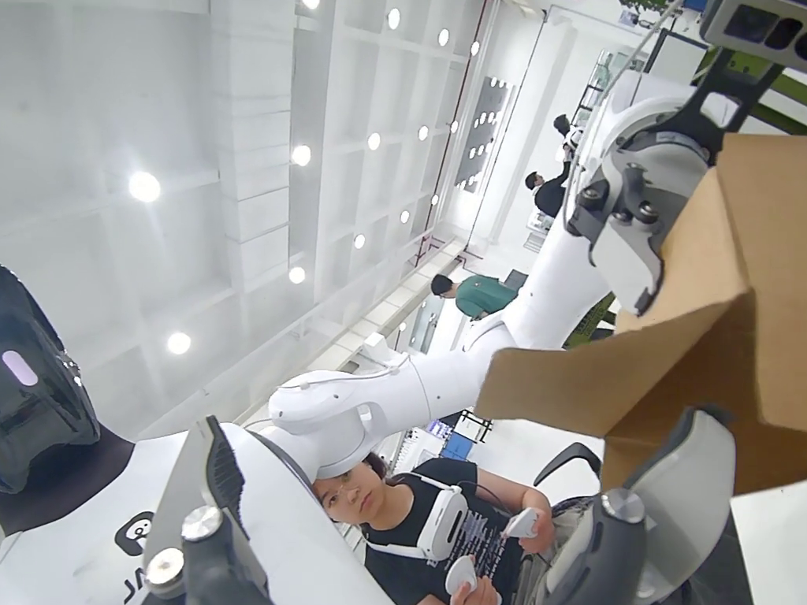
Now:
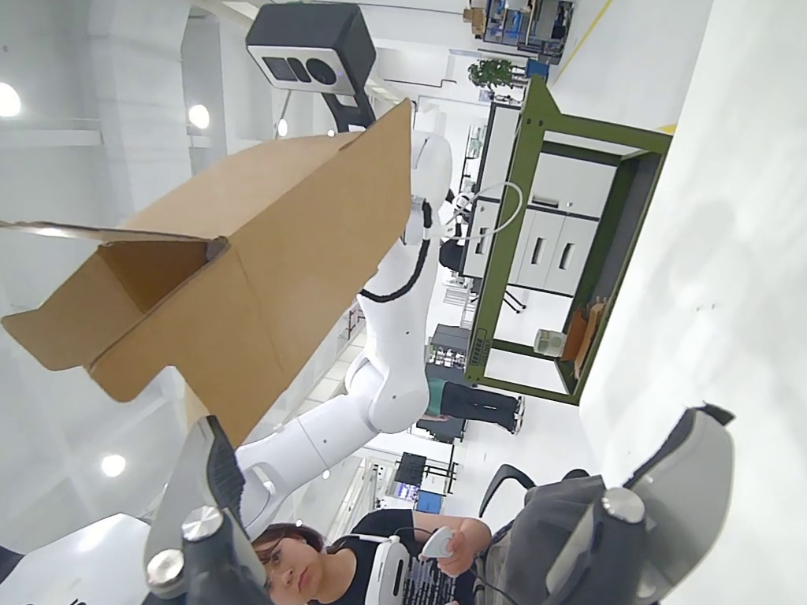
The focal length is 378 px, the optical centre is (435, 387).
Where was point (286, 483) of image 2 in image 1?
[388, 426]
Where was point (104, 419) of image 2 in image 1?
[177, 298]
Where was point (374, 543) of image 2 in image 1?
[436, 488]
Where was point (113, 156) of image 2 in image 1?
[218, 27]
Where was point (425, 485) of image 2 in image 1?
[459, 428]
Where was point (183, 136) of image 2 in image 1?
[290, 15]
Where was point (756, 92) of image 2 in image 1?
out of view
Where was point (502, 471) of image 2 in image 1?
[571, 450]
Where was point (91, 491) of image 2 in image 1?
[157, 363]
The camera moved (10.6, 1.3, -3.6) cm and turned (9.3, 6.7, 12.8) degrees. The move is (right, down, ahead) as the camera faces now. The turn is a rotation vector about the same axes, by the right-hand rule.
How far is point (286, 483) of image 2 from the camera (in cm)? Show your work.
Same point in image 1: (388, 426)
Lens distortion: small
Corrected for the turn = (388, 426) rotated by (-9.3, -6.7, -12.8) degrees = (358, 506)
Shift in x = 358 - 286 = 72 px
Pixels from centre = 358 - 435 = -77 px
Depth = (focal length * move right - pixels from centre * move ahead) / shift = (378 * 10.6 - (-77) * (-3.6)) / 72 = (4006.8 - 277.2) / 72 = 3729.6 / 72 = 51.8 cm
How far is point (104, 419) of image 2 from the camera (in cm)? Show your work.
Same point in image 1: (177, 298)
Lens distortion: too large to triangulate
Estimated depth ≈ 352.0 cm
